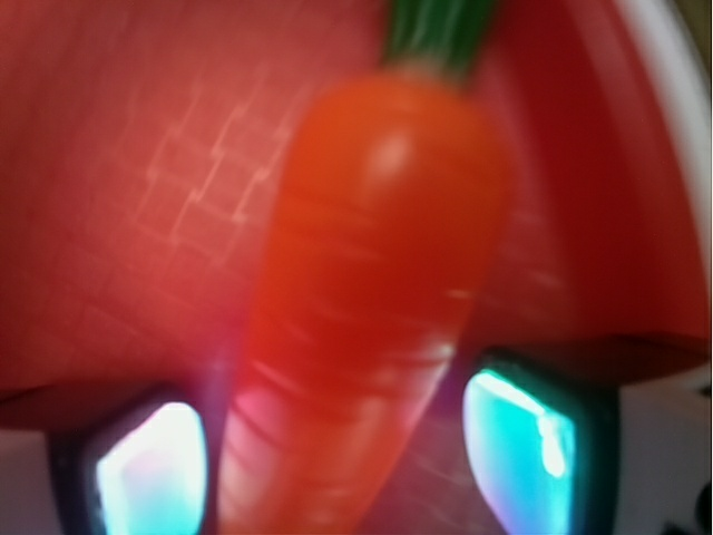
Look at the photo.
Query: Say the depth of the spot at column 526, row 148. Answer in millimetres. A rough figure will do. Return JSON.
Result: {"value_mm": 69}
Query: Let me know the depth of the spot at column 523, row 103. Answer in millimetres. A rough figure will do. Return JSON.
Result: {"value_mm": 68}
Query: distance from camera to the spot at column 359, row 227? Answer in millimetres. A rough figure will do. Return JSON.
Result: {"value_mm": 62}
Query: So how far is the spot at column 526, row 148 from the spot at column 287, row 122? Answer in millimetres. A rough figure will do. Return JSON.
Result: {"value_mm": 47}
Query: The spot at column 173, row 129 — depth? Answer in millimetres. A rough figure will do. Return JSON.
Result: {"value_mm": 72}
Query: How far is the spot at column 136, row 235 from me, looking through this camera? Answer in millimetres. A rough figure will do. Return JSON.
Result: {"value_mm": 72}
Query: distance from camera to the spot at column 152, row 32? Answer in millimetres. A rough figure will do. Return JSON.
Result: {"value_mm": 69}
